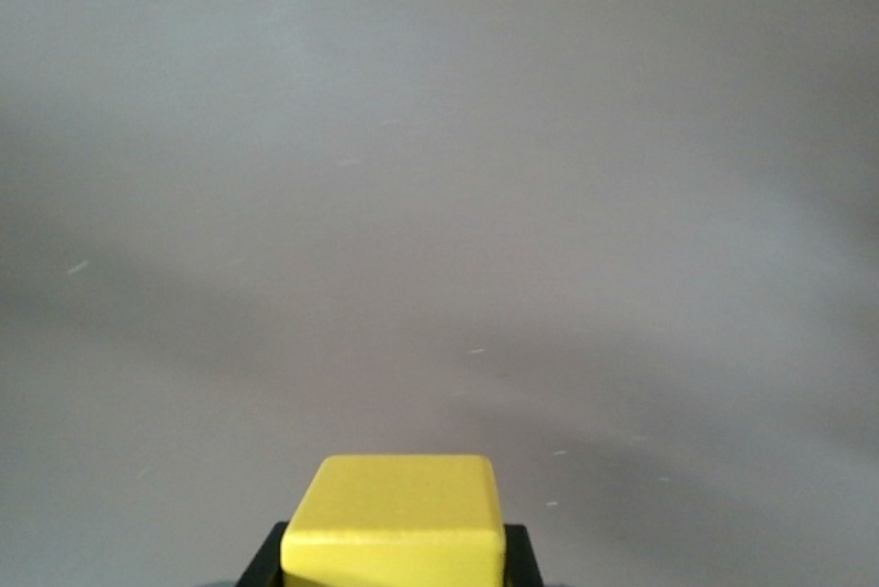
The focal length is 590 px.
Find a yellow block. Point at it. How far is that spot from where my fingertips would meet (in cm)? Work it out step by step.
Where the fingertips would meet: pixel (404, 557), depth ≈ 16.4 cm
Yellow block: pixel (394, 541), depth ≈ 12.9 cm
Ahead = object depth - fingertip depth = 12.9 - 16.4 = -3.5 cm
Right of the fingertips ≈ 0.0 cm
Down from the fingertips ≈ -1.6 cm
Straight-line distance = √(ahead² + right² + down²) = √((-3.5)² + 0.0² + (-1.6)²) = 3.8 cm
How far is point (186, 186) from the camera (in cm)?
36.4
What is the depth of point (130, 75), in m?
0.349
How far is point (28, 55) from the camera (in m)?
0.349
